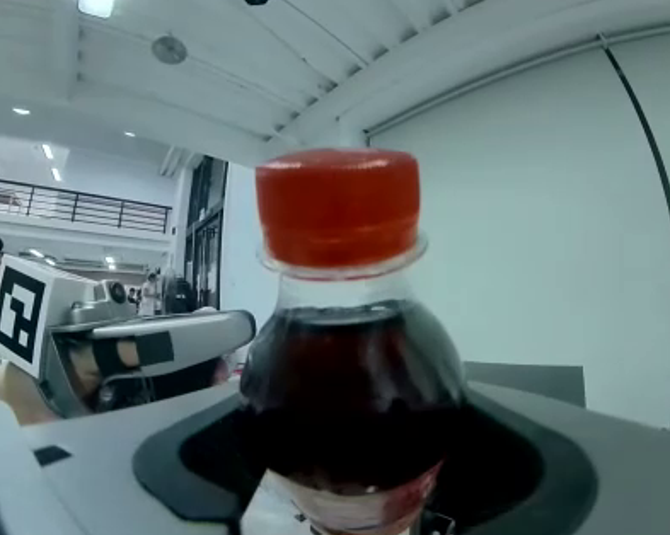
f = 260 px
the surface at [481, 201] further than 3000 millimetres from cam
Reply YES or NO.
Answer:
NO.
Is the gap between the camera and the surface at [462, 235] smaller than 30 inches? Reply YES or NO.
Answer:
NO.
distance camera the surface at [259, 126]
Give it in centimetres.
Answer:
227.2 centimetres.
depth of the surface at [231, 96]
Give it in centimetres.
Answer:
183.4 centimetres.
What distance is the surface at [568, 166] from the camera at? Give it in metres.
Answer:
0.954 metres.
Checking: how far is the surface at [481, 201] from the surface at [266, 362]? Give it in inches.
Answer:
60.7 inches.
